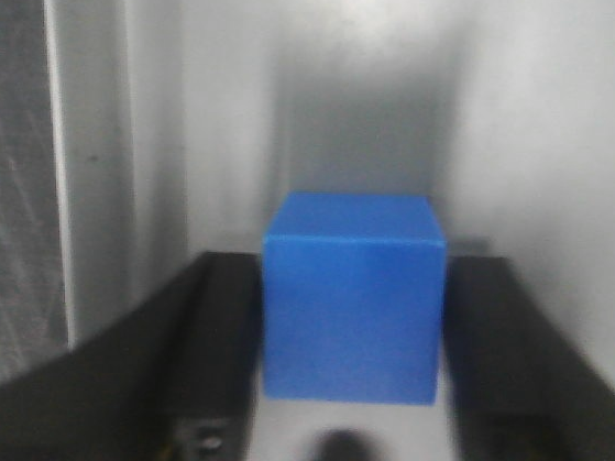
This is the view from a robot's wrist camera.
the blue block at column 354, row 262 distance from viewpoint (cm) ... 10.5
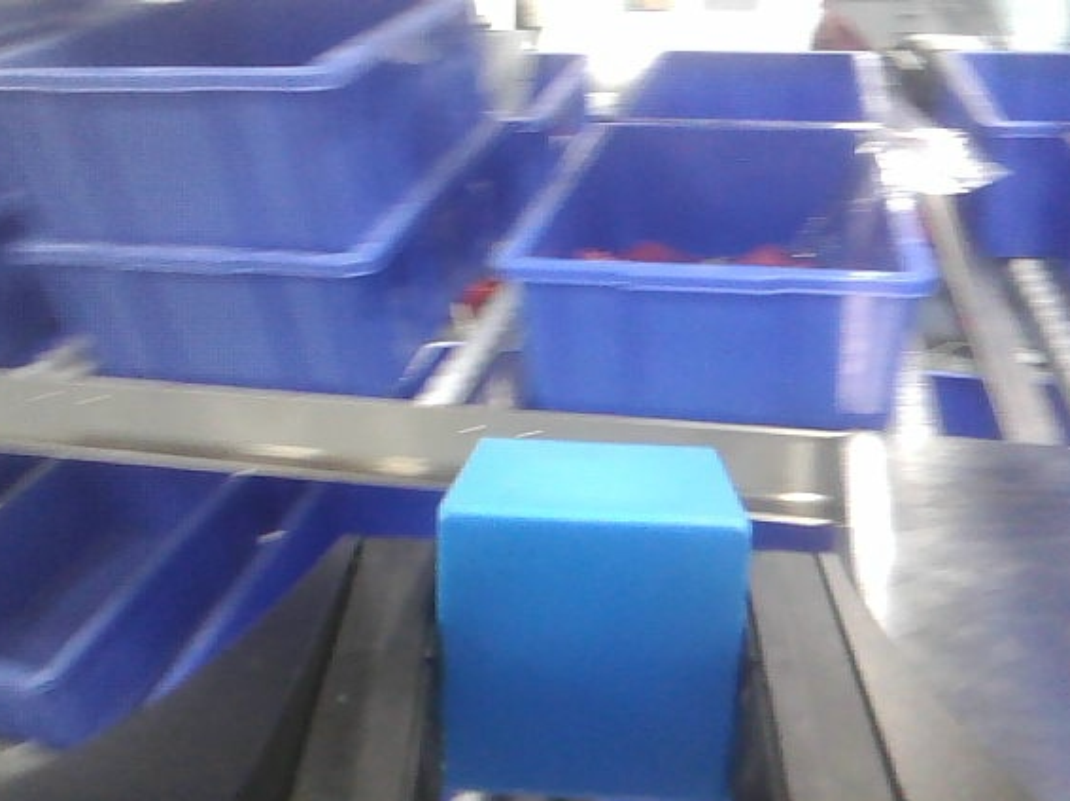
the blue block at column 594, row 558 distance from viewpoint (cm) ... 10.2
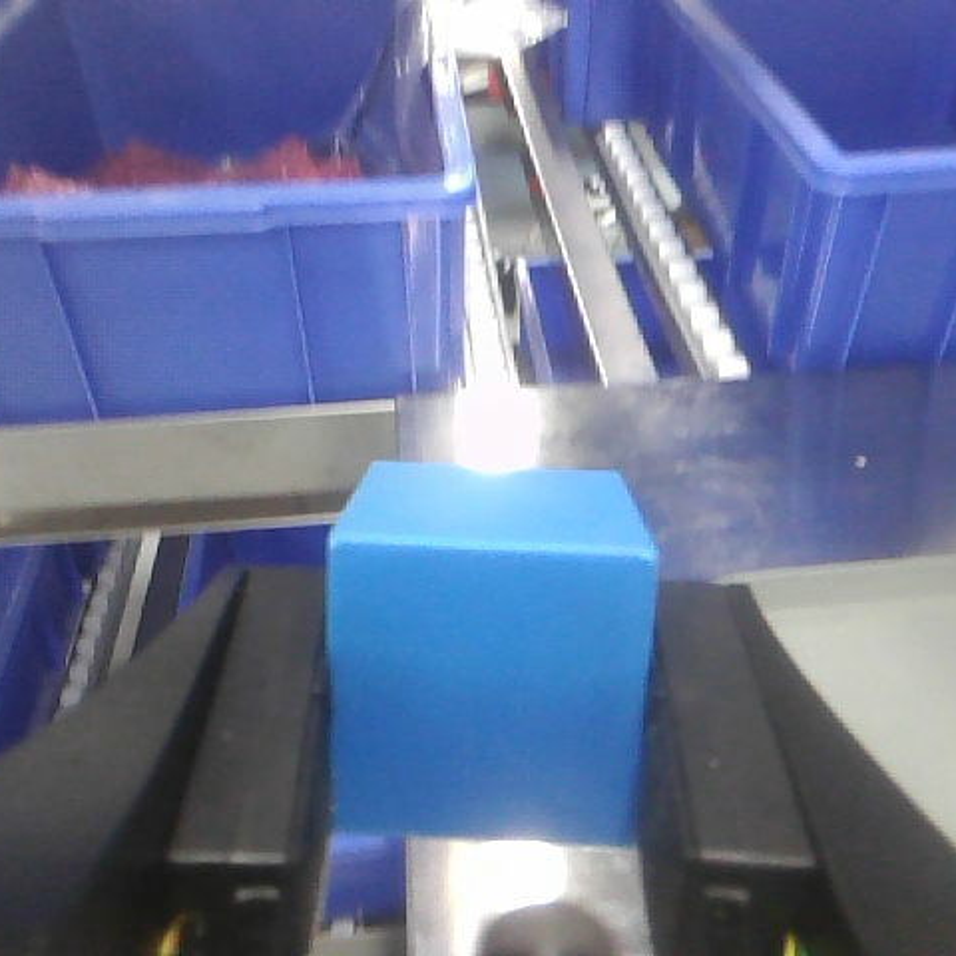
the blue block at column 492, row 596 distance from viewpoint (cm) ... 10.3
